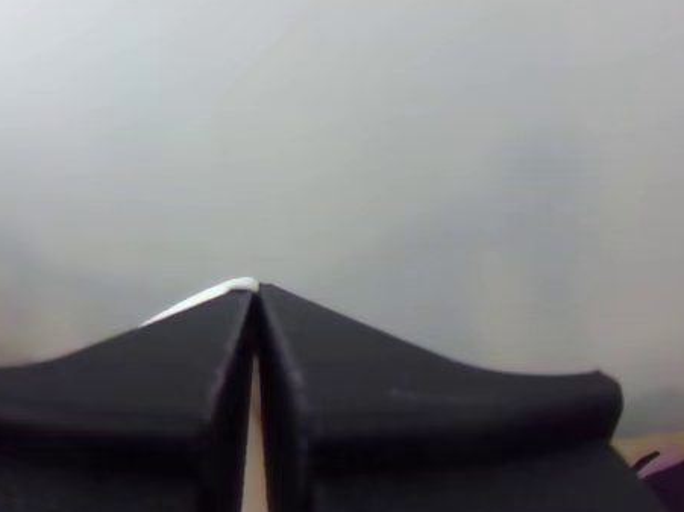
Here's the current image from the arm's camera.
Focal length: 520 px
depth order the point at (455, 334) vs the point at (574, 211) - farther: point at (455, 334)
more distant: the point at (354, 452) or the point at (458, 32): point at (458, 32)
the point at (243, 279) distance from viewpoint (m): 0.67
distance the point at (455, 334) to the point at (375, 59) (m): 0.35
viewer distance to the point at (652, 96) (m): 0.44
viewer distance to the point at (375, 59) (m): 0.49
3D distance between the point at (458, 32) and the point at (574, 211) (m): 0.23
